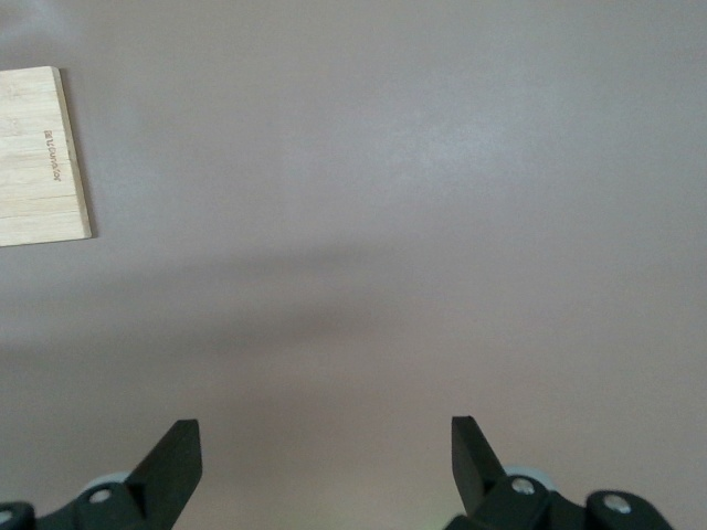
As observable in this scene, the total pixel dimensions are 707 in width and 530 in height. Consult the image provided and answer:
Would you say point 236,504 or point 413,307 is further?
point 236,504

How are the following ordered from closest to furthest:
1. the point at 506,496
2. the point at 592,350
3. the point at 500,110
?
the point at 506,496, the point at 500,110, the point at 592,350

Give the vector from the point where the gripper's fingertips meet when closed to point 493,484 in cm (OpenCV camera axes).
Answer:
(4.8, -0.1, -4.9)

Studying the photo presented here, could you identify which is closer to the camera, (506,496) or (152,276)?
(506,496)

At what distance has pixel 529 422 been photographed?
0.647m

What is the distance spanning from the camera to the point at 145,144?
23.70 inches

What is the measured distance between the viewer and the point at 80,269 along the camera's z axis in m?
0.640

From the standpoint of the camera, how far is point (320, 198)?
1.981 ft

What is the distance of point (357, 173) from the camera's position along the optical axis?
59.5 centimetres

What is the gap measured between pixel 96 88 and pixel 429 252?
519 mm

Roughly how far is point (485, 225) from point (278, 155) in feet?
1.002

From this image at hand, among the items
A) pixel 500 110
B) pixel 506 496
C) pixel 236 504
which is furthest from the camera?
pixel 236 504

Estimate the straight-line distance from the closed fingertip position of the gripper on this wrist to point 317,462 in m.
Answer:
0.574

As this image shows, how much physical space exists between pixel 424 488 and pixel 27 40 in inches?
34.45

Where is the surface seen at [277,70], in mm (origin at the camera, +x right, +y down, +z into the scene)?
(-106, -266, 576)

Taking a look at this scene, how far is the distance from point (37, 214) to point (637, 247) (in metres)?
0.856

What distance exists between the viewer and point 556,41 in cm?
55.0

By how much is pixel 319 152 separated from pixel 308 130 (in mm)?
33

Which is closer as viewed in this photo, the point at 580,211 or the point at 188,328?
the point at 580,211

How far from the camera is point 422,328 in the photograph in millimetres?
630

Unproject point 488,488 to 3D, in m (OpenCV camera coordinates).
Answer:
(0.036, 0.060, 0.115)

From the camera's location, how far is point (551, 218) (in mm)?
592

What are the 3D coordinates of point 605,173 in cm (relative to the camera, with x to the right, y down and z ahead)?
(34.0, -12.6, 57.7)

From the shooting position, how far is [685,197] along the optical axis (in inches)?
22.70

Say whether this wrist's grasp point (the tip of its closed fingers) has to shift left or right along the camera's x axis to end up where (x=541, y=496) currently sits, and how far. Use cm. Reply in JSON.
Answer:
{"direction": "right", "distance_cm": 5.5}

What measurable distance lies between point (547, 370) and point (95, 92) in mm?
762

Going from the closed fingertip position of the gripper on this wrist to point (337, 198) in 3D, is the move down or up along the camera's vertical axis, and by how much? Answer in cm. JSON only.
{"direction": "up", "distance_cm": 15.6}
